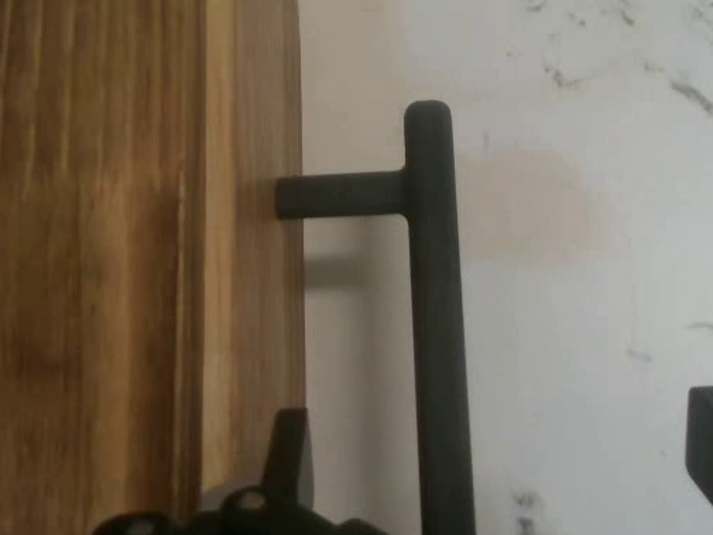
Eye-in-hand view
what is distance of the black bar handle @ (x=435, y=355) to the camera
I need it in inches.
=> It's roughly 9.4 inches from the lens.
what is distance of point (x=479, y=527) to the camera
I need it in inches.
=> It's roughly 11.6 inches from the lens.
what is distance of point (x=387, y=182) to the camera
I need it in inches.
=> It's roughly 10.1 inches from the lens.
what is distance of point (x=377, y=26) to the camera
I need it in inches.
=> It's roughly 13.4 inches from the lens.
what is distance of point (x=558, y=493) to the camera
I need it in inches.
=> It's roughly 11.6 inches from the lens.
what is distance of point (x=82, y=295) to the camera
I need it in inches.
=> It's roughly 7.4 inches from the lens.
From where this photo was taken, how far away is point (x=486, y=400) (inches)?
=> 11.9 inches from the camera.
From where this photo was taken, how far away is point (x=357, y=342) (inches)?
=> Maybe 12.3 inches.
